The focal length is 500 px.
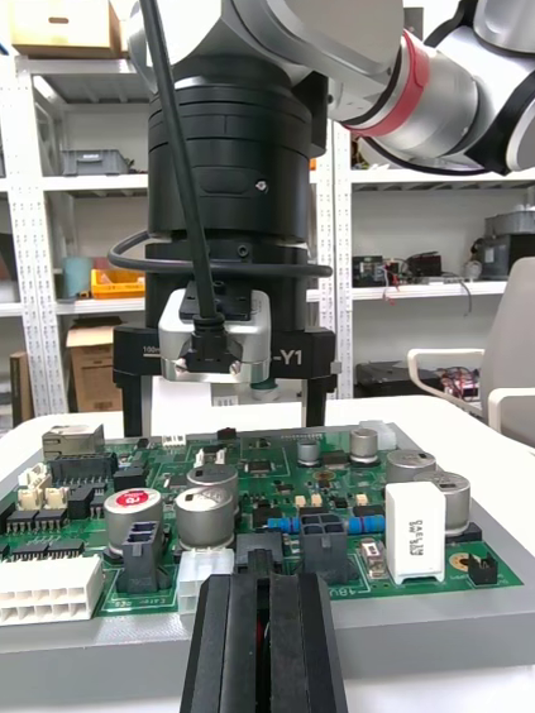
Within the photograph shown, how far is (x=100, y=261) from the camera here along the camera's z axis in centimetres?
252.5

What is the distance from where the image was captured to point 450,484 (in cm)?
16.4

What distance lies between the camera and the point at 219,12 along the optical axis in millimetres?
196

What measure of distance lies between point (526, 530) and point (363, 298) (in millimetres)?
2023

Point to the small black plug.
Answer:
[259, 553]

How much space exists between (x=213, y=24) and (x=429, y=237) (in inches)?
107.14

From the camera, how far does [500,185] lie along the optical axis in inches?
104.03

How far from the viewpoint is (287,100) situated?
0.726 ft

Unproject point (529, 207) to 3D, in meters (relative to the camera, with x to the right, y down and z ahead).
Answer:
(1.297, -0.737, 2.428)

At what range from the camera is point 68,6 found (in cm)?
203.1

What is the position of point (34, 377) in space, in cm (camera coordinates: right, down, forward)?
(-106.3, 9.7, 227.7)

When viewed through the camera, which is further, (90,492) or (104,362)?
(104,362)

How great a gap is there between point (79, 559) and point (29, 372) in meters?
2.38

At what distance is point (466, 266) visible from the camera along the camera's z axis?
2.69m

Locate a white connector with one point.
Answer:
(205, 572)

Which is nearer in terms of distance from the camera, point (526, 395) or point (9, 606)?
point (9, 606)

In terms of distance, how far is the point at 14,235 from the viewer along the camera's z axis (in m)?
2.20

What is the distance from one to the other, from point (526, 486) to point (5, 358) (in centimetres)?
258.8
